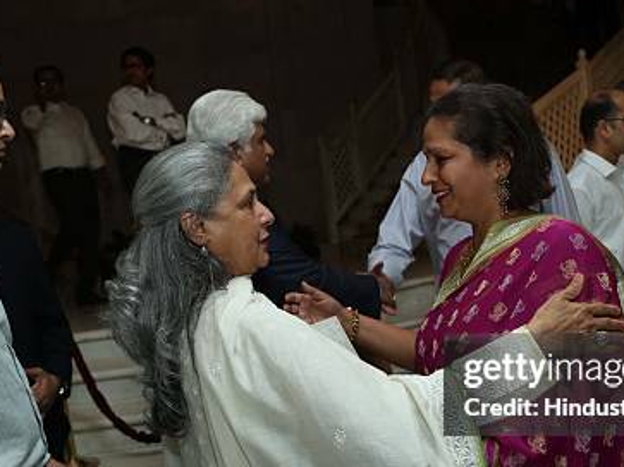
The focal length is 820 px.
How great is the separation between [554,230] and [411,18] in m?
8.90

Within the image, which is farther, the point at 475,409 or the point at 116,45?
the point at 116,45

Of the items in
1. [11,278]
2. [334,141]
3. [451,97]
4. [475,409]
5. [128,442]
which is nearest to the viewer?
[475,409]

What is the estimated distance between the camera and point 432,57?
10.0 m

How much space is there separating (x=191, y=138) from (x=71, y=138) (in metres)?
3.98

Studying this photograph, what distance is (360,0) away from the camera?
32.6 feet

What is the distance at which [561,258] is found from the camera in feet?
5.19

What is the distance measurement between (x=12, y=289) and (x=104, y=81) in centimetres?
741

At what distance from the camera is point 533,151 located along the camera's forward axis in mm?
1754

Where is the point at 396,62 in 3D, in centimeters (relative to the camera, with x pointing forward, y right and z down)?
(887, 91, -184)

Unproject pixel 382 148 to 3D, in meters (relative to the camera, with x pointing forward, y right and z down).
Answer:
(9.15, 0.79, -0.95)

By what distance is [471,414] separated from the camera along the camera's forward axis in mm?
1438

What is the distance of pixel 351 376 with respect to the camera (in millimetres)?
1346

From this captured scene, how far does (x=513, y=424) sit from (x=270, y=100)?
8412 millimetres

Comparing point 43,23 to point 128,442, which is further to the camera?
point 43,23

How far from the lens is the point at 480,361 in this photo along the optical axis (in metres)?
1.50

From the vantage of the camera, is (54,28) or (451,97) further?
(54,28)

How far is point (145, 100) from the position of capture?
576cm

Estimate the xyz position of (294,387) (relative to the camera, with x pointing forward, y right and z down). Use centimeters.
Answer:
(134, -3, 25)

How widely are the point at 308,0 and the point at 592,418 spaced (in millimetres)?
8729

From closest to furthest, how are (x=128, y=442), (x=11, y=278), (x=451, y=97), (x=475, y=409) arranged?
(x=475, y=409) < (x=451, y=97) < (x=11, y=278) < (x=128, y=442)

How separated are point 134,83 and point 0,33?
4.07m

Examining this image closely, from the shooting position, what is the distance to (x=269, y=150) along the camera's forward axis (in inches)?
85.3
